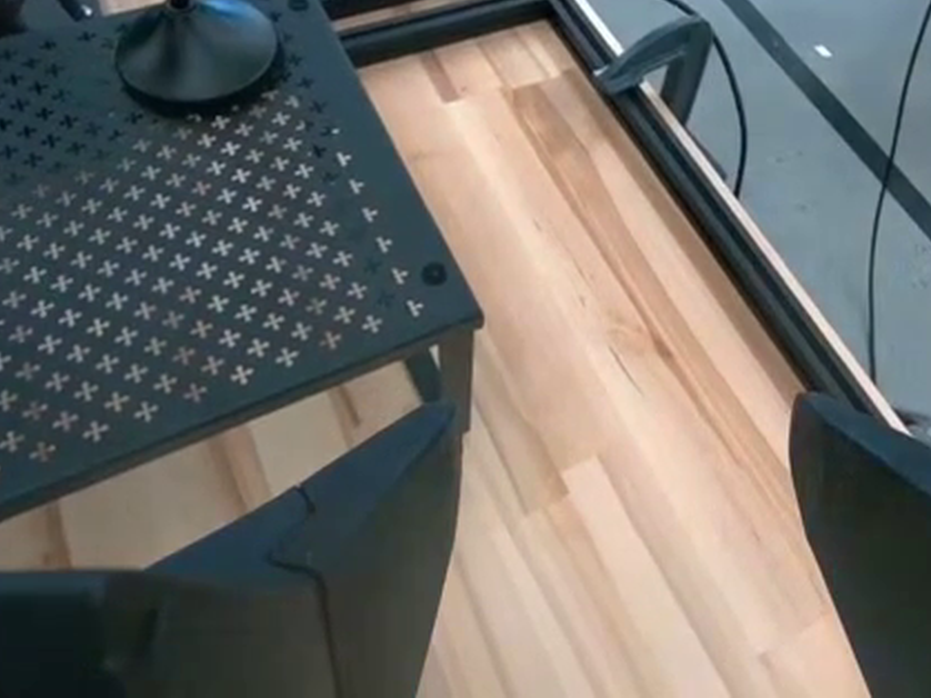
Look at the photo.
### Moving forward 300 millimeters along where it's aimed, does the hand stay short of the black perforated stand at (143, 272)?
No.

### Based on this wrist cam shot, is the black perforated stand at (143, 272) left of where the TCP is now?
Yes.

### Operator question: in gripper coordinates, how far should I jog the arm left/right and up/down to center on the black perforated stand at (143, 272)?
Left: 169 millimeters, then down: 29 millimeters.

